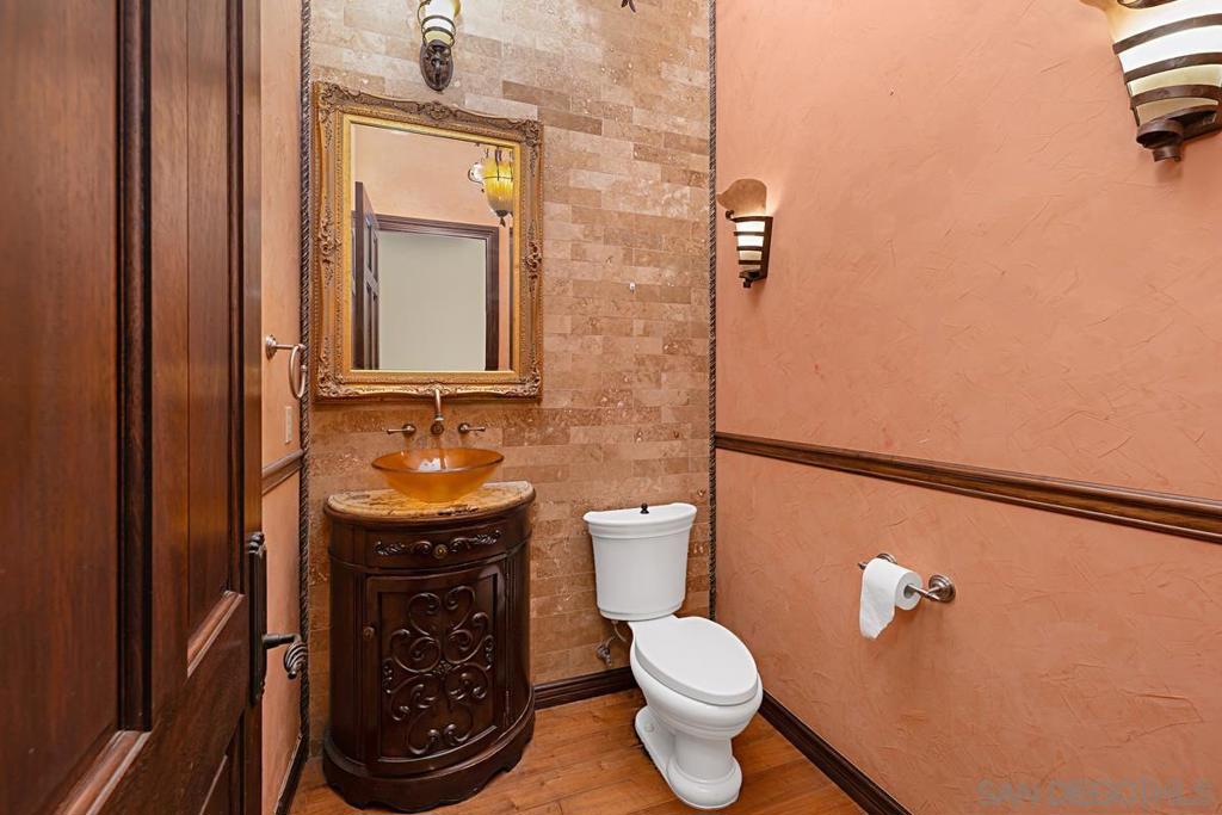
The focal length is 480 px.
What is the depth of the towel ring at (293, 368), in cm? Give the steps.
Endpoints: (298, 342), (298, 401)
Physical size ~ 16.0 cm
Apparent size = 401 - 342 = 59 px
Depth = focal length * physical size / apparent size = 480 * 16.0 / 59 = 130.2 cm
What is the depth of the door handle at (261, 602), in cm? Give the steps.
Endpoints: (255, 531), (260, 701)
Physical size ~ 25.4 cm
Apparent size = sqrt((260 - 255)**2 + (701 - 531)**2) = 170 px
Depth = focal length * physical size / apparent size = 480 * 25.4 / 170 = 71.7 cm
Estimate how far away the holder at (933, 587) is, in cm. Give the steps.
Endpoints: (859, 562), (954, 599)
Physical size ~ 27.0 cm
Apparent size = sqrt((954 - 859)**2 + (599 - 562)**2) = 102 px
Depth = focal length * physical size / apparent size = 480 * 27.0 / 102 = 127.1 cm
